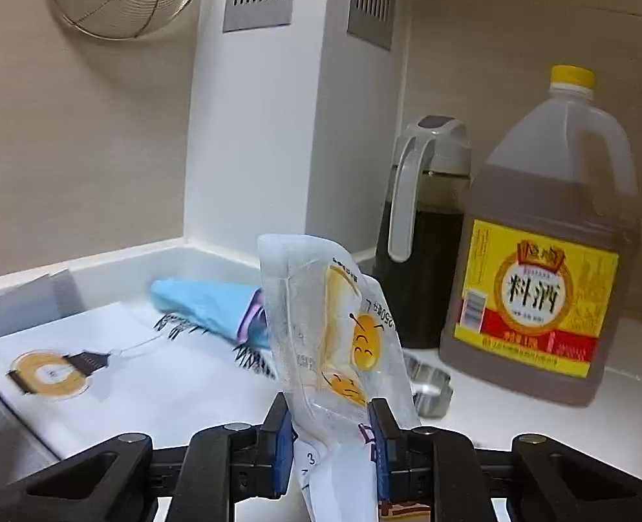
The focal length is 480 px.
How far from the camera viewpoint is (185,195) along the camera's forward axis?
1.522 feet

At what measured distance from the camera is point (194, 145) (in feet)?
1.467

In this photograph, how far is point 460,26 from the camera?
42.9cm

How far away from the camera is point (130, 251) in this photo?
0.419m

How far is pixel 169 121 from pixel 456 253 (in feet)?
0.935

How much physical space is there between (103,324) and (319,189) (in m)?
0.211

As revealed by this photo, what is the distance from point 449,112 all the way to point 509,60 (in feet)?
0.270

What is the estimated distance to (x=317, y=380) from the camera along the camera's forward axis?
135 mm

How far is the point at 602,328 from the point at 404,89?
305 millimetres

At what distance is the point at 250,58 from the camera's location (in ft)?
1.294

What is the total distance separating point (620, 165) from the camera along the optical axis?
0.984ft

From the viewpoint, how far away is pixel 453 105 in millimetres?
449

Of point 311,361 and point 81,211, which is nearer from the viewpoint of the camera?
point 311,361

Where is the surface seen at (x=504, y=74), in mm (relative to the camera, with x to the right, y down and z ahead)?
(173, -180, 414)

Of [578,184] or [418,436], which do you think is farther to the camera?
[578,184]

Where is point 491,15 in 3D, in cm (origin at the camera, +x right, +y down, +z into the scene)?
(16.4, -24.3, 40.8)

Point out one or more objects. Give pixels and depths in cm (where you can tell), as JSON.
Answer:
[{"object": "dark sauce dispenser", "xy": [415, 236], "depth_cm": 37.7}, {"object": "clear plastic wrapper", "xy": [331, 327]}, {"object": "light blue crumpled packet", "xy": [209, 307], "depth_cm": 37.0}, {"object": "big cooking-wine jug", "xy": [538, 262], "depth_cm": 31.6}]

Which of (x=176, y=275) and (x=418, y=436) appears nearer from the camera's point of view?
(x=418, y=436)
